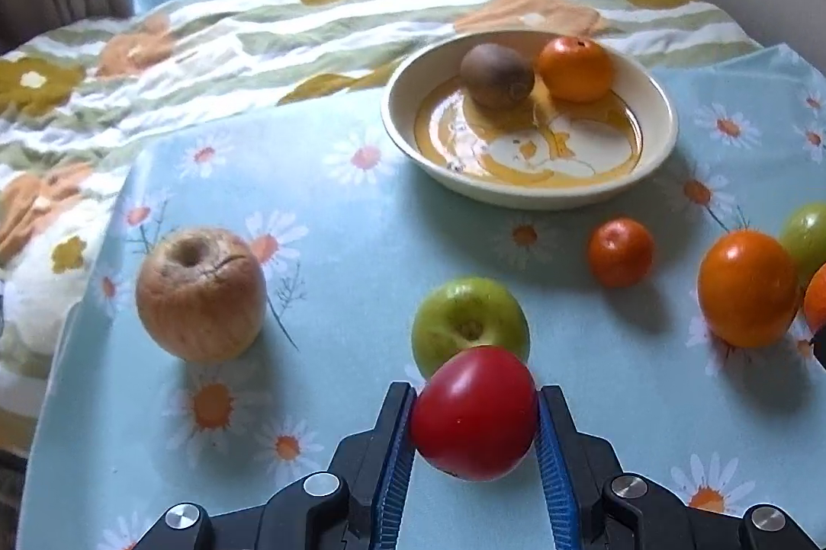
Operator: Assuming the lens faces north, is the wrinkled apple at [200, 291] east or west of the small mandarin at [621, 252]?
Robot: west
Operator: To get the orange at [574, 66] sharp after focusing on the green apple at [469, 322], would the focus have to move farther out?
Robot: yes
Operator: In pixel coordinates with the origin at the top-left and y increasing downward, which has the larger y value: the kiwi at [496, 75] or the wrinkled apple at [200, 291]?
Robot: the wrinkled apple
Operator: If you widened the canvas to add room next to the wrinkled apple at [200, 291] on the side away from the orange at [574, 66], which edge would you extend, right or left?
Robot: left
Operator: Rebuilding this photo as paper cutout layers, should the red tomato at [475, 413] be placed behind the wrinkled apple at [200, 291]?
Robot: no
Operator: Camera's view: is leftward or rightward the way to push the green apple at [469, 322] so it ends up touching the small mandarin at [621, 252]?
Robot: rightward
